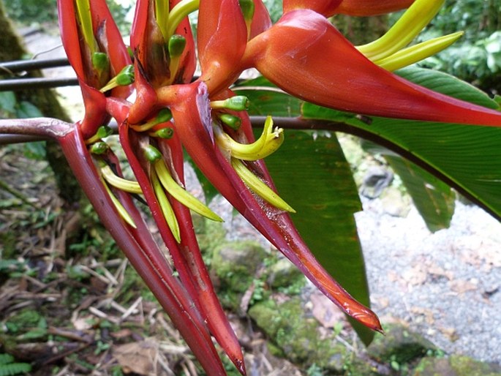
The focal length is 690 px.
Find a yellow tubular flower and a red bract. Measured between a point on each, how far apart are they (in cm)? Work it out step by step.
Yellow tubular flower: pixel (417, 52), depth ~ 35.0 cm
Red bract: pixel (250, 202), depth ~ 35.6 cm
Difference in the image plane ~ 11.4 cm
Depth difference = 35.6 - 35.0 = 0.6 cm
Straight-line distance = sqrt(difference in the image plane**2 + depth difference**2) = sqrt(11.4**2 + 0.6**2) = 11.4 cm
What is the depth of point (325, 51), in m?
0.33
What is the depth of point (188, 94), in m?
0.36
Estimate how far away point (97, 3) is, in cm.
42.6
